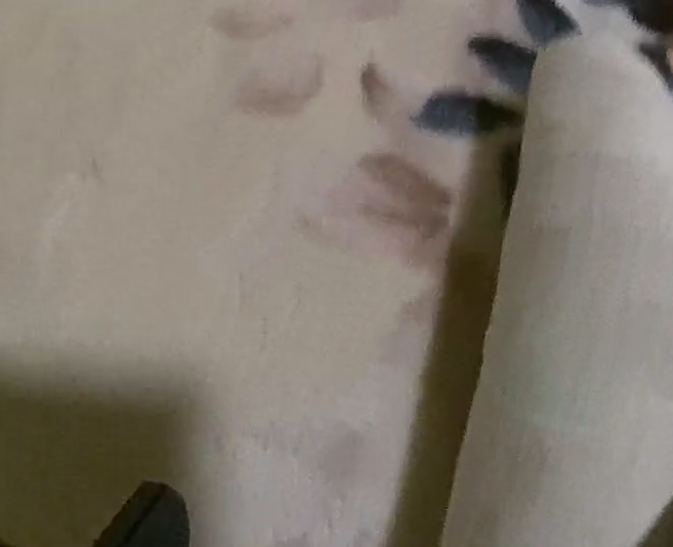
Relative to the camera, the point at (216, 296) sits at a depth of 136 millimeters.
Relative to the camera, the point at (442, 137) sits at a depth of 145 millimeters.
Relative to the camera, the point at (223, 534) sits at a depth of 130 millimeters.
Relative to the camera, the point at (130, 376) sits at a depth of 132 millimeters.
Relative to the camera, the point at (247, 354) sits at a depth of 134 millimeters.
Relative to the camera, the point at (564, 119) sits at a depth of 127 millimeters.
